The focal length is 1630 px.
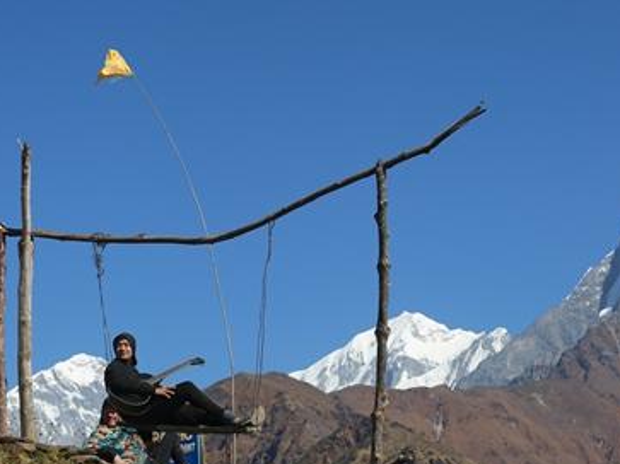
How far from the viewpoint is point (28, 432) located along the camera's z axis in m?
23.1

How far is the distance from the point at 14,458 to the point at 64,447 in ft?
2.21

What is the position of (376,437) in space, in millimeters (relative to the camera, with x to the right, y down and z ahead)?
(989, 3056, 24174)

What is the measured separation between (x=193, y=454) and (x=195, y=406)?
9.19 ft

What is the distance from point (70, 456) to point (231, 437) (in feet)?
7.13

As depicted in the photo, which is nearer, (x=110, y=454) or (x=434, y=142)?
(x=110, y=454)

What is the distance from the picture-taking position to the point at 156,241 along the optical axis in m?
25.9

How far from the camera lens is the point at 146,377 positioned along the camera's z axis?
1924cm

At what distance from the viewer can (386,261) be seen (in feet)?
82.0

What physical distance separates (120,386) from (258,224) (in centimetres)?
615

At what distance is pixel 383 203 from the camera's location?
2490cm

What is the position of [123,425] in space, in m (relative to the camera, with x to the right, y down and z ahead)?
(-2.27, 2.36, 19.95)

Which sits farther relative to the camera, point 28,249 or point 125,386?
point 28,249

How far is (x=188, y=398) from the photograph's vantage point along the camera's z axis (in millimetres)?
19211

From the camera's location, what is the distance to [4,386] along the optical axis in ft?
81.1

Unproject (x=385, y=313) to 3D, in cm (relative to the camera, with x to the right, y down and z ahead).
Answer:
(115, 124, 2488)

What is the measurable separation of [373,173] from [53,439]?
614 centimetres

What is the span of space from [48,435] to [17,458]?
149 inches

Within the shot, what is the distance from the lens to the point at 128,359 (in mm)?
19393

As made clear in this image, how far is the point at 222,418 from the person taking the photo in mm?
19009

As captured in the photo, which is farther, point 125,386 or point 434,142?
point 434,142
